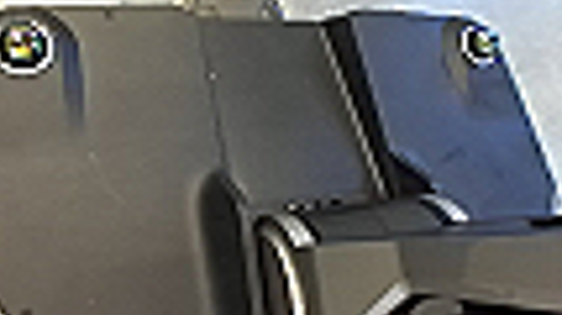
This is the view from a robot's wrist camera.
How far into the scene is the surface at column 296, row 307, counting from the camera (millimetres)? 364 mm
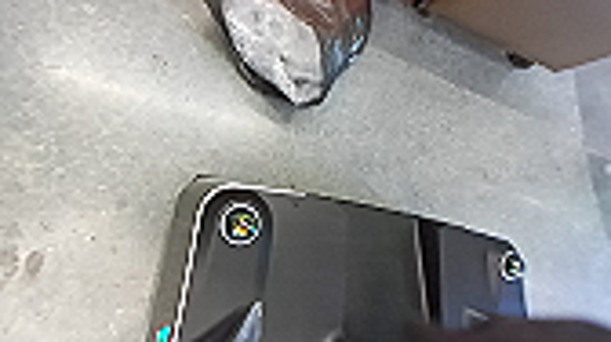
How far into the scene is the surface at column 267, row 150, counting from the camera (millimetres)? 787 mm
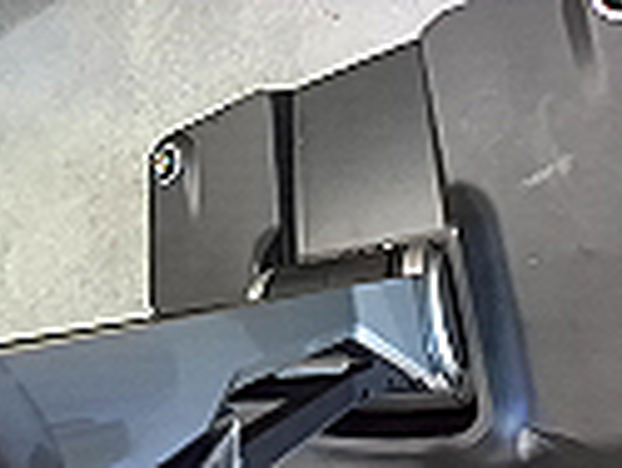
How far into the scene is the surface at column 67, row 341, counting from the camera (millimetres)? 151 mm
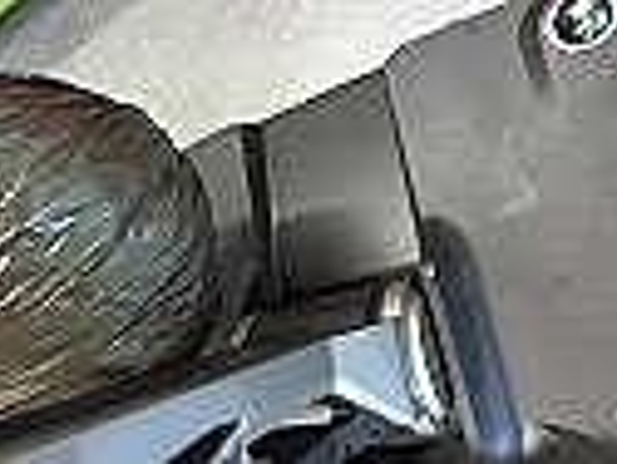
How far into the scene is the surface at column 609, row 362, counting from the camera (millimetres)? 328 mm
